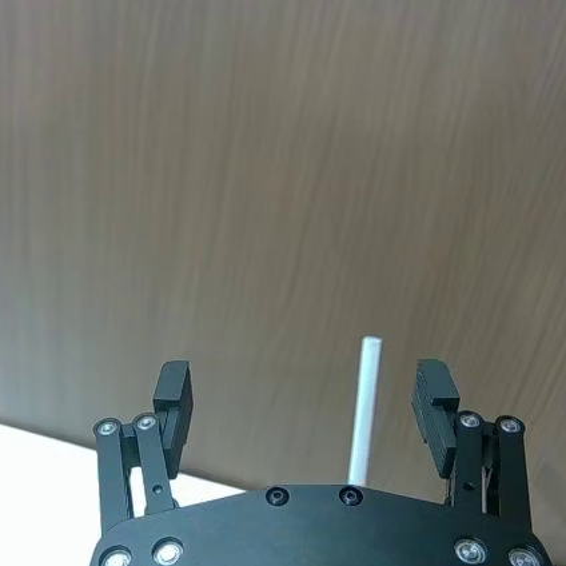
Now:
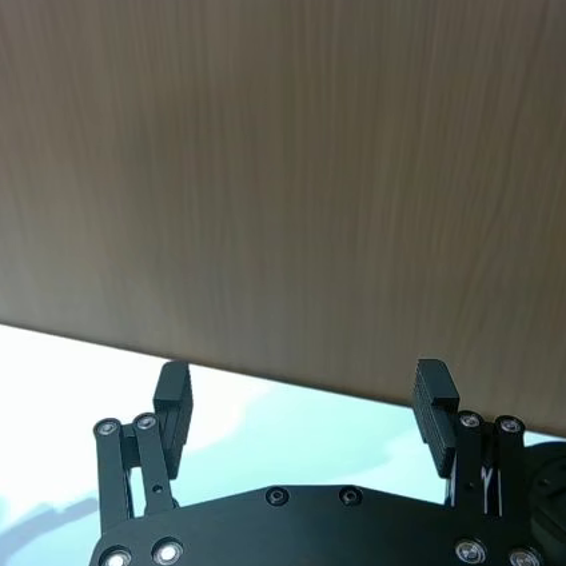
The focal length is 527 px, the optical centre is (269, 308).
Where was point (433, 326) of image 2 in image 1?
[230, 403]
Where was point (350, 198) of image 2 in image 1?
[157, 266]
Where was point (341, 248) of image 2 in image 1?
[145, 315]
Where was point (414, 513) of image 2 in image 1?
on the gripper
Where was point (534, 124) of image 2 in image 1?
[329, 225]
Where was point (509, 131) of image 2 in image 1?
[307, 227]
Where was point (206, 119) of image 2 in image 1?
[14, 162]
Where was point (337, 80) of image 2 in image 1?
[150, 150]
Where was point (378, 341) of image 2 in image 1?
hidden
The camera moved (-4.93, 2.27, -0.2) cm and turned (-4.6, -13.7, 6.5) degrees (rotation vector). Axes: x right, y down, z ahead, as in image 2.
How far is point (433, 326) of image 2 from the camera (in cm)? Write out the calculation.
In image 1: (230, 403)
Lens distortion: small
Without the rotation = (230, 403) rotated by (4.6, 13.7, -6.5) degrees = (365, 357)
Disparity in x = 365 − 433 = -68 px
Pixels from centre = 365 − 269 = 96 px
Depth = (focal length × move right − pixels from centre × move ahead) / disparity = (527 × (-4.93) − 96 × (-0.2)) / (-68) = (-2598.11 − (-19.2)) / (-68) = -2578.91 / (-68) = 37.9 cm
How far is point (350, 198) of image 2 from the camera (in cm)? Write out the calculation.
In image 1: (157, 266)
Lens distortion: small
Without the rotation = (157, 266) rotated by (4.6, 13.7, -6.5) degrees = (278, 230)
Disparity in x = 278 − 350 = -72 px
Pixels from centre = 278 − 269 = 9 px
Depth = (focal length × move right − pixels from centre × move ahead) / disparity = (527 × (-4.93) − 9 × (-0.2)) / (-72) = (-2598.11 − (-1.8)) / (-72) = -2596.31 / (-72) = 36.1 cm
